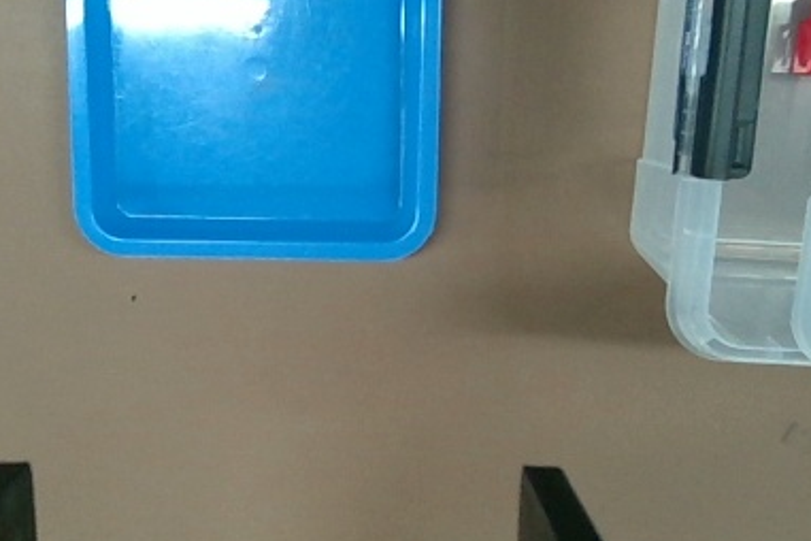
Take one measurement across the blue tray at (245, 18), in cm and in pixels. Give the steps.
Actual span ≈ 26.4 cm
Edges: (69, 18), (439, 18)
Span in pixels = 439 − 69 = 370 px
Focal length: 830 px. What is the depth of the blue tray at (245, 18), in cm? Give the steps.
Distance = focal length × actual span ÷ span in pixels = 830 × 26.4 ÷ 370 = 59.2 cm
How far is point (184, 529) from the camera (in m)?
0.672
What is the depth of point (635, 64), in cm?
60.1
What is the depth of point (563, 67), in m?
0.603
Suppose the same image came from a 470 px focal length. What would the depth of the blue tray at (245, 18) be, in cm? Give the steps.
Distance = focal length × actual span ÷ span in pixels = 470 × 26.4 ÷ 370 = 33.5 cm
